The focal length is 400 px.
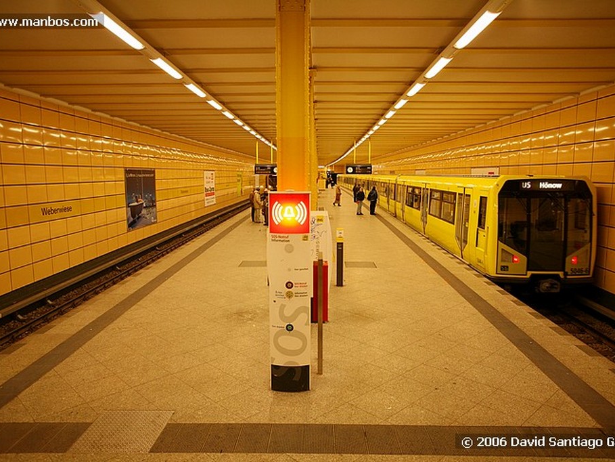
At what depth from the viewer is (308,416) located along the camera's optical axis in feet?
12.5

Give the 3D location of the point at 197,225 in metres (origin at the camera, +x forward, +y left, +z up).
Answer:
(18.83, 5.12, 0.27)

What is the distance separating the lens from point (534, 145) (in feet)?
34.0

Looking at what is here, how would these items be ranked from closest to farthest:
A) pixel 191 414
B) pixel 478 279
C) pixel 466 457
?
pixel 466 457 → pixel 191 414 → pixel 478 279

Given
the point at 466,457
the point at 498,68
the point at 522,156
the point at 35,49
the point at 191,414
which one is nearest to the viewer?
the point at 466,457

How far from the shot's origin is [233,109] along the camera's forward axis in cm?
1098

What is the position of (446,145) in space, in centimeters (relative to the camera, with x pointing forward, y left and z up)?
(1861, -650, 398)

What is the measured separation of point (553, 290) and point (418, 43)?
5217 mm

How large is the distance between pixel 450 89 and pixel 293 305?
654 cm

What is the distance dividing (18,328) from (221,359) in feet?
12.8

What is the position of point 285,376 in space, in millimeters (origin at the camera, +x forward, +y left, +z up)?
(4244, 227, -1537)

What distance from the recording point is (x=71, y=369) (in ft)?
15.8

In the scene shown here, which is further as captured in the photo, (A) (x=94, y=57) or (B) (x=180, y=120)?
(B) (x=180, y=120)

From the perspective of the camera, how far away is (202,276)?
9139mm

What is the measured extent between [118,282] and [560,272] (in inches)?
358

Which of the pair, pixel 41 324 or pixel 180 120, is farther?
pixel 180 120

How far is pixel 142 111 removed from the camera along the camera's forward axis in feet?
35.6

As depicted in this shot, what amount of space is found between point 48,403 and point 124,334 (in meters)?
1.79

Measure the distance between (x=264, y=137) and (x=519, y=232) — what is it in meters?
12.9

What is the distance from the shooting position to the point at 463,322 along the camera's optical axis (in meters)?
6.16

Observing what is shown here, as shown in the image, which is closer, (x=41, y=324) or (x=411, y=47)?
(x=411, y=47)

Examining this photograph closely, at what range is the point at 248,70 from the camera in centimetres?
708

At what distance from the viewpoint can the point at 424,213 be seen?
46.6ft
